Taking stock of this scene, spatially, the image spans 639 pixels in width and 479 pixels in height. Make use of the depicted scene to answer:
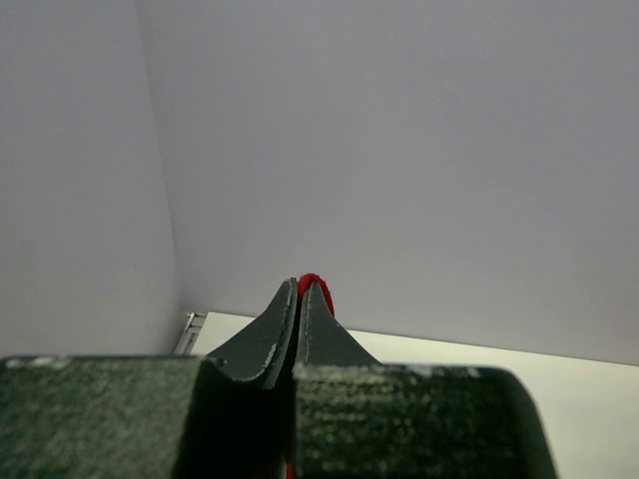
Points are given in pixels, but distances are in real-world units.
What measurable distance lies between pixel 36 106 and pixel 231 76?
24.9cm

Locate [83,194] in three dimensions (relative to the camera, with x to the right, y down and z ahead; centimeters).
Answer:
(-26.5, -5.4, 43.7)

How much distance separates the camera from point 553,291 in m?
0.690

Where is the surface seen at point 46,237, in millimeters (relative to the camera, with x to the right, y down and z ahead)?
(-272, -5, 387)

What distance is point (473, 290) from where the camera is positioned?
2.317 ft

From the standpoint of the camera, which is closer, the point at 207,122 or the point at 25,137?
the point at 25,137

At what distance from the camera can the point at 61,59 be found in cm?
38.3

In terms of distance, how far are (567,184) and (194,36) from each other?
1.857 feet

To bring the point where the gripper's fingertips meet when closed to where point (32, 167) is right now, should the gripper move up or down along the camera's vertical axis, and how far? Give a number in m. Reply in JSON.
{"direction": "up", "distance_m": 0.088}

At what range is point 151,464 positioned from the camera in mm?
28

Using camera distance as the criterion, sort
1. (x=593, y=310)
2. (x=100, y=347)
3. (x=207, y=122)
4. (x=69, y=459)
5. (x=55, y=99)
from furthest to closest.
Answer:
(x=593, y=310) → (x=207, y=122) → (x=100, y=347) → (x=55, y=99) → (x=69, y=459)

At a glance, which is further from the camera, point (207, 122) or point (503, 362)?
point (503, 362)

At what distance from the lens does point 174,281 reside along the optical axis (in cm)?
72.7

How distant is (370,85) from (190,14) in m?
0.251

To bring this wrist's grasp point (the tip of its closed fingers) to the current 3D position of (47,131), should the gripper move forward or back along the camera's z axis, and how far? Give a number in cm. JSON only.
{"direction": "forward", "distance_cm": 22.5}

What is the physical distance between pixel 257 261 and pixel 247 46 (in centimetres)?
36.0

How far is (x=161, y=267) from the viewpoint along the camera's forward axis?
66.7cm

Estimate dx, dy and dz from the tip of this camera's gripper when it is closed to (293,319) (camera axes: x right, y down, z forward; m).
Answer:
(-0.001, 0.003, -0.047)

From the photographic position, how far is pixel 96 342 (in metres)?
0.495

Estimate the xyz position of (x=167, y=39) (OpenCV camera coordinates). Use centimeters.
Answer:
(-20.2, -27.2, 51.8)

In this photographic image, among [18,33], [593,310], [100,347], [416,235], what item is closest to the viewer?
[18,33]

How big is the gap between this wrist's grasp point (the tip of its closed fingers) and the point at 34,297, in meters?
0.360

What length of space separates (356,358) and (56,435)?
2.28 inches

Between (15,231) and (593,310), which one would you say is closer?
(15,231)

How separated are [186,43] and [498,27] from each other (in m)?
0.397

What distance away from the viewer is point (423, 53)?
0.491 m

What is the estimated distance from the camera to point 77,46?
40.4 centimetres
